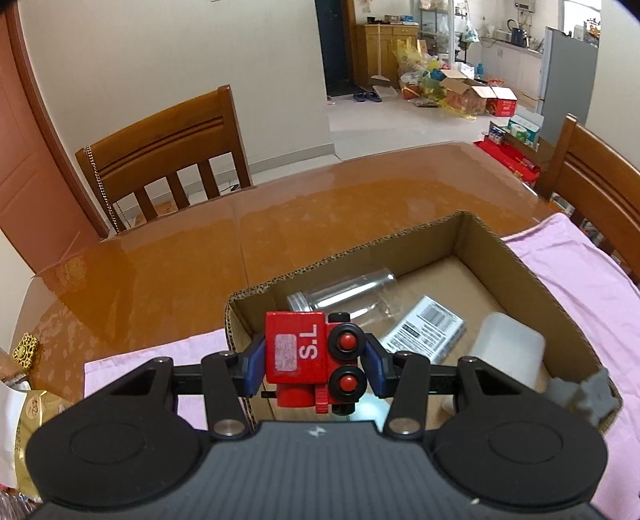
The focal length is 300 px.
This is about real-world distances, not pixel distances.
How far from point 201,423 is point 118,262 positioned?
11.67 inches

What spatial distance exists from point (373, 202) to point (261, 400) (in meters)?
0.30

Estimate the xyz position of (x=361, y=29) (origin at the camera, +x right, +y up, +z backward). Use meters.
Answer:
(0.519, 2.759, -2.581)

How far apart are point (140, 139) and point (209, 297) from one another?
1.506ft

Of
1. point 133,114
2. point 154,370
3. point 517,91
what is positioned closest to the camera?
point 154,370

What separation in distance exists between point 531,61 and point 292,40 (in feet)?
11.07

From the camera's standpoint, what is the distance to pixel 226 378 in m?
0.08

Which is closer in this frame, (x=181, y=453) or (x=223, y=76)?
(x=181, y=453)

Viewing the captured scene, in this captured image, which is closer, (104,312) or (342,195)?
(104,312)

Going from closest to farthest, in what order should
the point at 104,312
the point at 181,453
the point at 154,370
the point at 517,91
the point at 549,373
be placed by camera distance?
1. the point at 181,453
2. the point at 154,370
3. the point at 549,373
4. the point at 104,312
5. the point at 517,91

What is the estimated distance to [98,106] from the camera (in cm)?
123.3

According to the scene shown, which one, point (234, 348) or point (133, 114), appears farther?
point (133, 114)

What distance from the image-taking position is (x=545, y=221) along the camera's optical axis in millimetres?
333

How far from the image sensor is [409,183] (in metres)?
0.43

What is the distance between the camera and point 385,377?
0.328 feet

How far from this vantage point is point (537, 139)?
47.74 inches

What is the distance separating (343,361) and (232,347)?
0.10m

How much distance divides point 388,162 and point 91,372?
21.11 inches

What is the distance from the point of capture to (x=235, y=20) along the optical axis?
1197 mm

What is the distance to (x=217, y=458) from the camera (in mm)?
48

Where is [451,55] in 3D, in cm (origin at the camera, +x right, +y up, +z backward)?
(163.4, 257.1, -263.2)

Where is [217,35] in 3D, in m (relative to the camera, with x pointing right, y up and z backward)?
(-0.561, 1.326, -1.231)

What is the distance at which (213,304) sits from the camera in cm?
31.6
